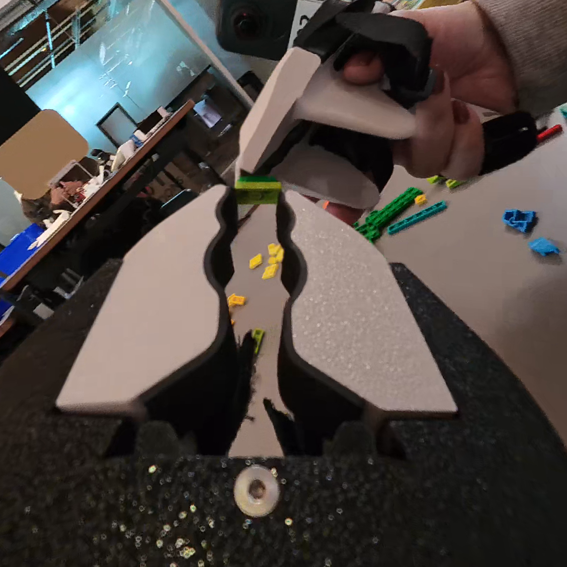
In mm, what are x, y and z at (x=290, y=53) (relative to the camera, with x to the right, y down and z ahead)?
(2, -92, 138)

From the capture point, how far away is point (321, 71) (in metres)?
0.146

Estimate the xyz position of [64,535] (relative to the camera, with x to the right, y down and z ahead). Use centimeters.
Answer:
(-2.6, 2.9, 4.9)

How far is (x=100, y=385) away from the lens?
67 millimetres

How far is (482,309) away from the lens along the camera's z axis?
9.06 inches

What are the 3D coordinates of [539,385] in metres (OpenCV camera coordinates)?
(0.112, 0.041, 0.191)

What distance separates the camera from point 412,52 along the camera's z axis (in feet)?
0.460

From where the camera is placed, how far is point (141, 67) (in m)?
3.481

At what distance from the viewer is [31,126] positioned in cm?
135.8

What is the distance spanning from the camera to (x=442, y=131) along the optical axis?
0.171 m

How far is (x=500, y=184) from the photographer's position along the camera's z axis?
280 mm

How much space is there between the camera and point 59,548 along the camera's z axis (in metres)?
0.048
